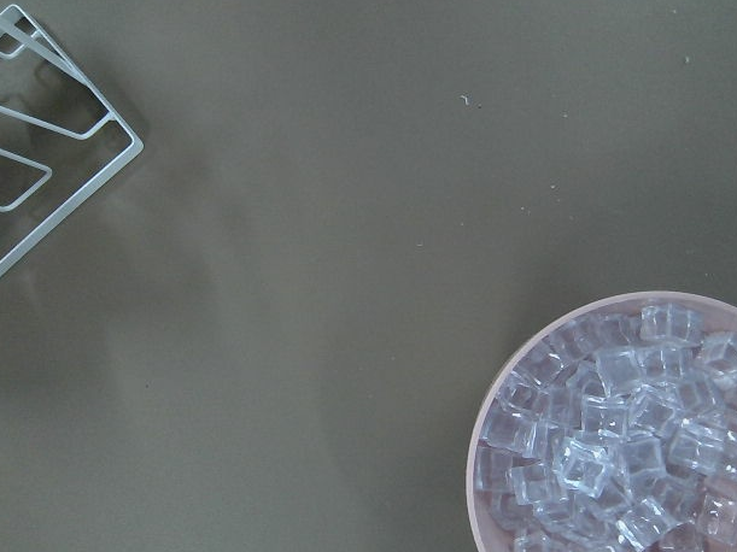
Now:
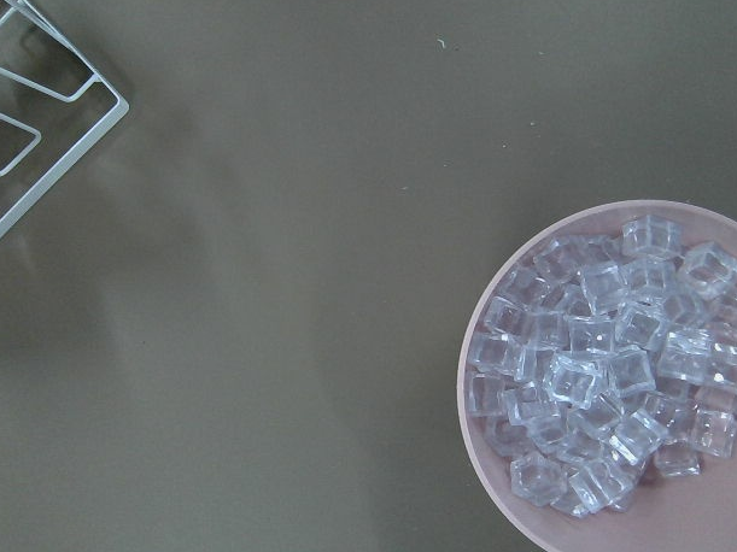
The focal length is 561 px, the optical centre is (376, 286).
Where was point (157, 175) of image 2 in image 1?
[168, 217]
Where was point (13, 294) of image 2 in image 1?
[16, 330]
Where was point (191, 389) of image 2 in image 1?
[191, 437]
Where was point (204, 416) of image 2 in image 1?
[203, 465]
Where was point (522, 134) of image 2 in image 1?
[543, 197]
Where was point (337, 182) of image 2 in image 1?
[351, 235]
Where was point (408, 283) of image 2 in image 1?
[418, 342]
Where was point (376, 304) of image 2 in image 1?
[385, 361]
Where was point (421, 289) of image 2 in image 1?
[431, 349]
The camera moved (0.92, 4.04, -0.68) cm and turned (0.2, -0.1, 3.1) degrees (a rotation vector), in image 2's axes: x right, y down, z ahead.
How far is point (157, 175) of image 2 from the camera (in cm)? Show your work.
In image 1: (168, 217)
Lens distortion: small
Corrected for the turn = (168, 217) rotated by (-0.2, 0.1, -3.1) degrees = (166, 230)
Parallax in y = 230 - 175 = 55 px
Pixels from centre = 230 - 286 = -56 px
Depth = (focal length * move down - pixels from centre * move ahead) / parallax = (561 * 4.04 - (-56) * (-0.68)) / 55 = (2266.44 - 38.08) / 55 = 2228.36 / 55 = 40.5 cm
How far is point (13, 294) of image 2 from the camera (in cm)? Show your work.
In image 1: (16, 330)
Lens distortion: small
Corrected for the turn = (16, 330) rotated by (-0.2, 0.1, -3.1) degrees = (20, 351)
Parallax in y = 351 - 294 = 57 px
Pixels from centre = 351 - 286 = 65 px
Depth = (focal length * move down - pixels from centre * move ahead) / parallax = (561 * 4.04 - 65 * (-0.68)) / 57 = (2266.44 - (-44.2)) / 57 = 2310.64 / 57 = 40.5 cm
